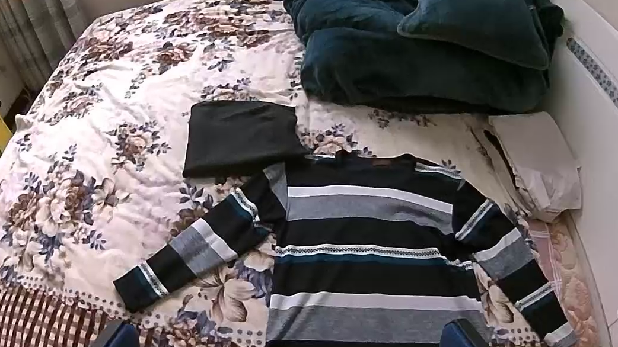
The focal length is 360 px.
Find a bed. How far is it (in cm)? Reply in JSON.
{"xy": [60, 144], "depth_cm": 94.5}
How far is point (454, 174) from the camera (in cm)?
79.9
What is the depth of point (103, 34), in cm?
140.3
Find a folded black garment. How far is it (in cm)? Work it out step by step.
Position in the image: (241, 138)
Edge pixels: (188, 139), (300, 139)
Span in the image = 300 - 188 = 112 px
True span ~ 27.2 cm
Depth = focal length * true span / span in the image = 360 * 27.2 / 112 = 87.4 cm
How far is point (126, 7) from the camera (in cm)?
169.9
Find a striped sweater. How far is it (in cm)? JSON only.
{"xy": [363, 274], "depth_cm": 66.4}
